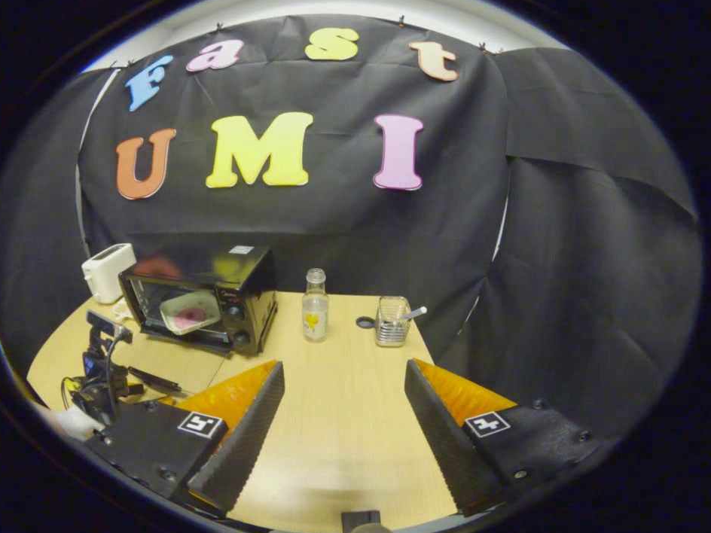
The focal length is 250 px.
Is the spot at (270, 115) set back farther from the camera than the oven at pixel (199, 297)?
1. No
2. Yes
2.
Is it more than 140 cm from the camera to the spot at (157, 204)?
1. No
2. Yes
1.
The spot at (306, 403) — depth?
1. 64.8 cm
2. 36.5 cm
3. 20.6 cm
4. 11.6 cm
2.
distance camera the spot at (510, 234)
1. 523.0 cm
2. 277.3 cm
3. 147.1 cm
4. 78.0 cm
4.
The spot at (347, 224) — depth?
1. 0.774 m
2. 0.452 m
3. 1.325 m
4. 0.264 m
1.
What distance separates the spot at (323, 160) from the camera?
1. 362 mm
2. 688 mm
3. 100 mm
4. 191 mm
2.
